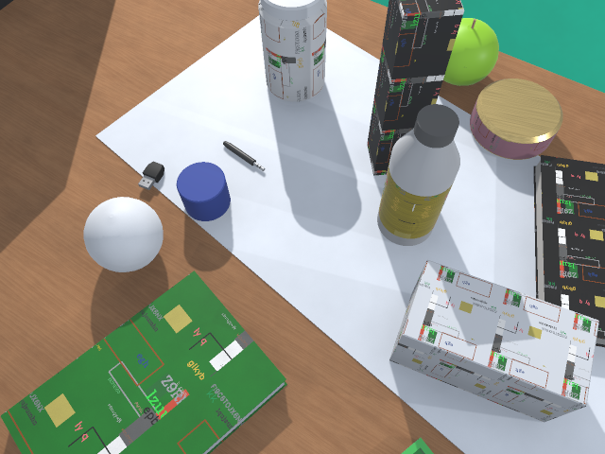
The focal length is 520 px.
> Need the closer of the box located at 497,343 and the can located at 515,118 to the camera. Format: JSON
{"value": "box"}
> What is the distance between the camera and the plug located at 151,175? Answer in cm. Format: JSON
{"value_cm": 51.6}
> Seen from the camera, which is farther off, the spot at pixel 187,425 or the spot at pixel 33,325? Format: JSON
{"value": "spot at pixel 33,325"}
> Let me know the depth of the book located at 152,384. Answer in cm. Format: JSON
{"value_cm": 41.1}
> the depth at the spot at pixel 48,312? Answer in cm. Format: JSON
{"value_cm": 46.1}
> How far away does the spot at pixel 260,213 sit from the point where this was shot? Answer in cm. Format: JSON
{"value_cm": 50.6}
